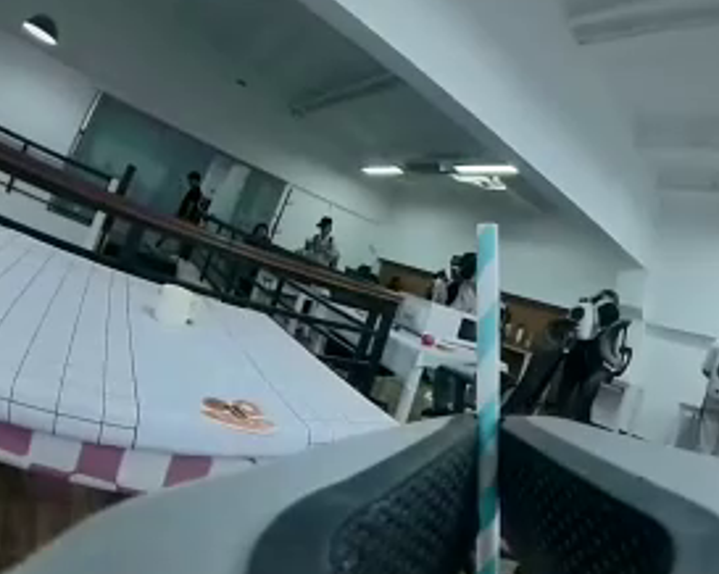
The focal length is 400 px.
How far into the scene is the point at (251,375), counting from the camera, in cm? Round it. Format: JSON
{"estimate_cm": 92}
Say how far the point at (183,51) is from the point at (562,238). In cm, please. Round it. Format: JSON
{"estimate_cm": 527}
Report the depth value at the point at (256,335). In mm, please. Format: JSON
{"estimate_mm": 1258}
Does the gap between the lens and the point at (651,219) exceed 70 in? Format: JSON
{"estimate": true}
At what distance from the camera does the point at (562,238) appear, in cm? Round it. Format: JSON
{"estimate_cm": 410}
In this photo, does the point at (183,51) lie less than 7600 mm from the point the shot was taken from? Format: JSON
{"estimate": true}
